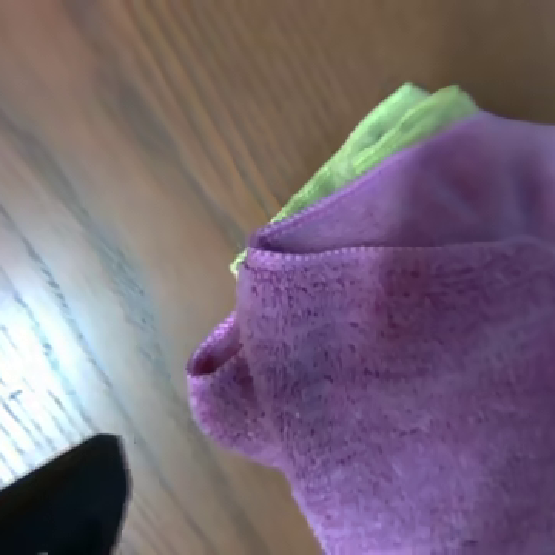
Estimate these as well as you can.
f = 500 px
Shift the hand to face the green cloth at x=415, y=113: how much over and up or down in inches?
Shift it 1.2in to the right and 1.8in up.

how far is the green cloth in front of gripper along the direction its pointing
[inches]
Around 4.8in to go.

